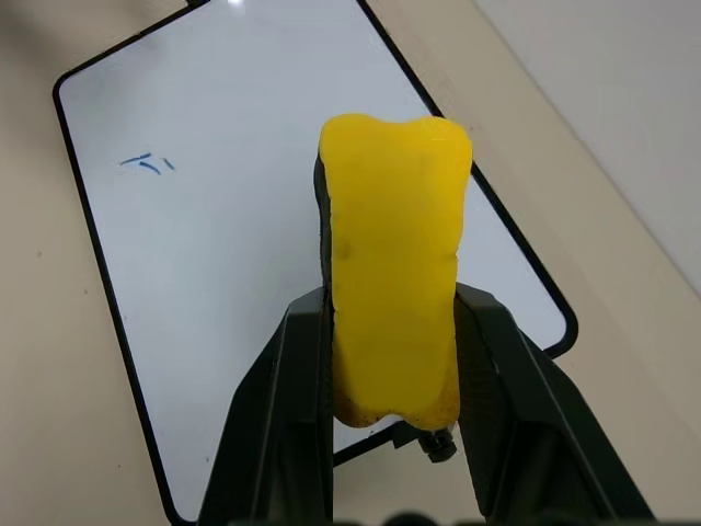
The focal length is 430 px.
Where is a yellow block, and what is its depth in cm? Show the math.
Pixel: (395, 175)
Edges: (387, 413), (396, 124)
Size in the image = √((396 - 387)² + (413 - 124)²) = 289 px
Actual size ≈ 5.9 cm
Depth = focal length · actual size / size in the image = 430 · 5.9 / 289 = 8.8 cm
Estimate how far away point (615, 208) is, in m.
0.22
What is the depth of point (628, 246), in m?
0.22
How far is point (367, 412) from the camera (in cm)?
8.2
